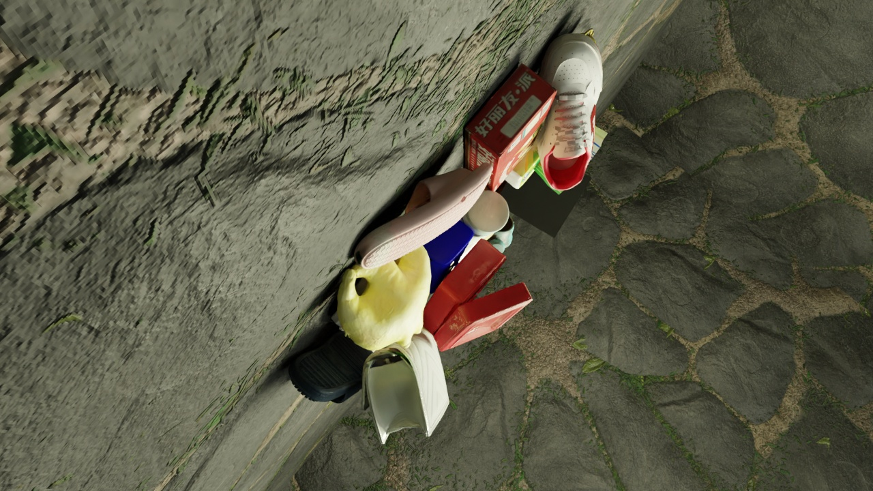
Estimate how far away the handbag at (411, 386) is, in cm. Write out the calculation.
Edges: (426, 330), (426, 436)
True size across the line of sight: about 16.6 cm
Apparent size = 436 - 330 = 106 px
Focal length: about 630 px
Distance = focal length * true size / apparent size = 630 * 16.6 / 106 = 98.7 cm
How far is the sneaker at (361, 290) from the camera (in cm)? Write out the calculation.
Edges: (333, 322), (432, 293)
True size across the line of sight: about 15.5 cm
Apparent size = sqrt((432 - 333)^2 + (322 - 293)^2) = 103 px
Distance = focal length * true size / apparent size = 630 * 15.5 / 103 = 94.8 cm
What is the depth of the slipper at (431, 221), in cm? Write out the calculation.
Edges: (374, 268), (480, 165)
True size across the line of sight: about 18.4 cm
Apparent size = sqrt((480 - 374)^2 + (268 - 165)^2) = 148 px
Distance = focal length * true size / apparent size = 630 * 18.4 / 148 = 78.3 cm
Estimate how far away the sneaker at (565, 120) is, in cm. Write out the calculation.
Edges: (572, 33), (565, 191)
True size across the line of sight: about 22.7 cm
Apparent size = sqrt((572 - 565)^2 + (191 - 33)^2) = 158 px
Distance = focal length * true size / apparent size = 630 * 22.7 / 158 = 90.5 cm
